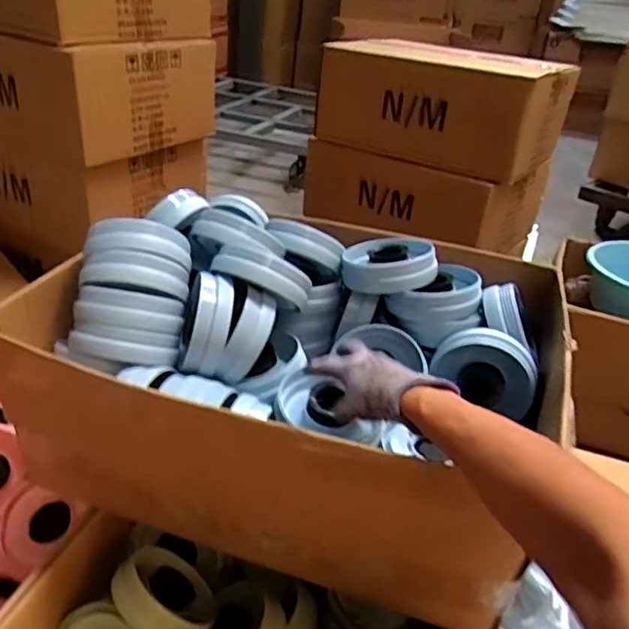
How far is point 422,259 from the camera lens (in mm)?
825

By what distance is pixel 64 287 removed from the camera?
728 millimetres

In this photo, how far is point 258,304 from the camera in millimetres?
708

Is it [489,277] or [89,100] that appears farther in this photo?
[89,100]

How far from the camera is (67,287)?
28.84 inches

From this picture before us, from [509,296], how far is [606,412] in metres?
0.786

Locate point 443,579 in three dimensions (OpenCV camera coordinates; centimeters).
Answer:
(13.5, 27.8, 60.0)

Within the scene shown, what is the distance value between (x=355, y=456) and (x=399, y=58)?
135.9cm

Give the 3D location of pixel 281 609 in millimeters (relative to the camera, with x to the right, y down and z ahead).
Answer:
(-42, 369, 709)

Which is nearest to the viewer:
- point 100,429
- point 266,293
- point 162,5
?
point 100,429

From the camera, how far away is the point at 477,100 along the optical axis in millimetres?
1491

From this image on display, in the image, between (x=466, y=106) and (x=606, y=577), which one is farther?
(x=466, y=106)

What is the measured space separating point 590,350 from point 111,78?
4.212 ft

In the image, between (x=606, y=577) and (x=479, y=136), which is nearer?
(x=606, y=577)

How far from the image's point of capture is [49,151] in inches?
55.73

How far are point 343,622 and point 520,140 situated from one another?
123.9cm

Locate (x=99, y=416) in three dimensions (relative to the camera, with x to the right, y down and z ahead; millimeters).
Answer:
(-229, 109, 603)

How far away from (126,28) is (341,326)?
1.001 meters

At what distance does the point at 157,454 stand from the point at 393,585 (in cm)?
29.6

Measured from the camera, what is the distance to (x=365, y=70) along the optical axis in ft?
5.302

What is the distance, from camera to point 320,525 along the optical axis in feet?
1.962

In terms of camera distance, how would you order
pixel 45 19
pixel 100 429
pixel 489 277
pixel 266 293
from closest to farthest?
pixel 100 429
pixel 266 293
pixel 489 277
pixel 45 19

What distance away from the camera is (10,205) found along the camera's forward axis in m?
1.580
